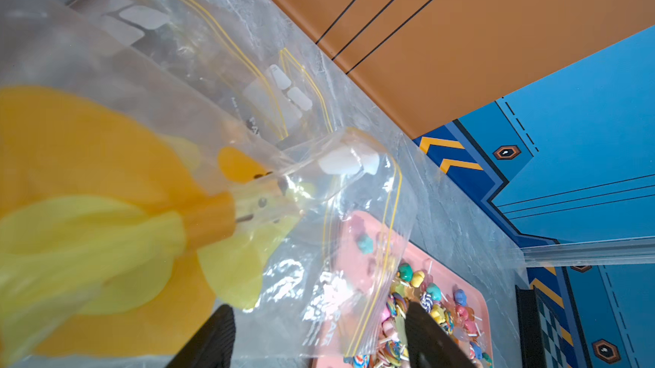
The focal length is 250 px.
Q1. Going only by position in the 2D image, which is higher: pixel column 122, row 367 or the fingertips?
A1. In the 2D image, the fingertips appear higher than pixel column 122, row 367.

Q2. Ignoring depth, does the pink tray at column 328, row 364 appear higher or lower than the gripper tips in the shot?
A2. In the shot, the pink tray at column 328, row 364 appears lower than the gripper tips.

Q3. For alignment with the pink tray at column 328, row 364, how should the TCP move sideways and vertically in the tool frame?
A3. 0.6 centimetres right and 18.4 centimetres down in the gripper frame.

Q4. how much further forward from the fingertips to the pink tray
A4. Looks like 8.2 centimetres.

